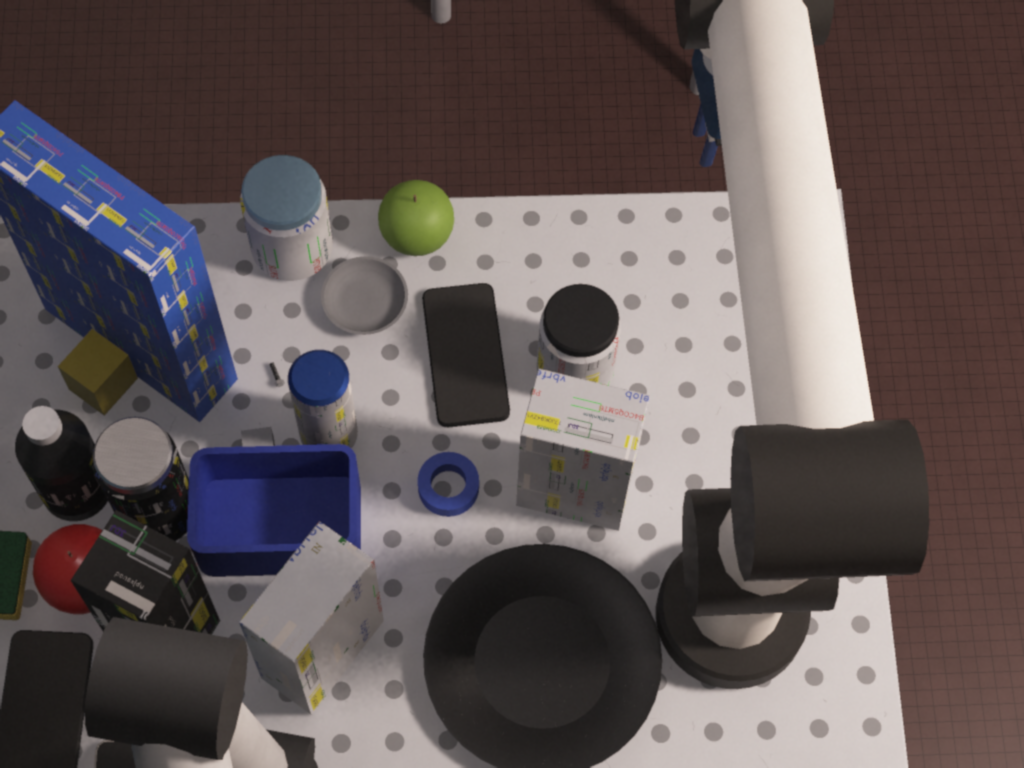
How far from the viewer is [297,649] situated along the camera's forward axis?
1.514 metres

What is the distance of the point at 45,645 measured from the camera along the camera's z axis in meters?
1.682

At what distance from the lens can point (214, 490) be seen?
68.78 inches

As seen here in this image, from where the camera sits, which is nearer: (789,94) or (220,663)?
(220,663)

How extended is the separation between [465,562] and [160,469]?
11.54 inches

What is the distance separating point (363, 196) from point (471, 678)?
1.087 meters

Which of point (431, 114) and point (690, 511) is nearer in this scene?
point (690, 511)

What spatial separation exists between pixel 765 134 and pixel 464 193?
127.7 cm

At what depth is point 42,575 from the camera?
1.652 metres

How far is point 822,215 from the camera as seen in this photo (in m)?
1.343

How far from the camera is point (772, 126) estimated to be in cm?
138.1

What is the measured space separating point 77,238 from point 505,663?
516 mm

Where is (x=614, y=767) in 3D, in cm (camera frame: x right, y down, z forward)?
(8.8, 32.8, 165.8)

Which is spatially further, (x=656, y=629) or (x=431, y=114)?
(x=431, y=114)

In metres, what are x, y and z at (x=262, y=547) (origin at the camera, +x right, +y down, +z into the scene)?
(-0.214, 0.140, 1.659)

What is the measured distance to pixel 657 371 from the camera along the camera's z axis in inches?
71.04

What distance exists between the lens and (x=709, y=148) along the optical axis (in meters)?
1.738
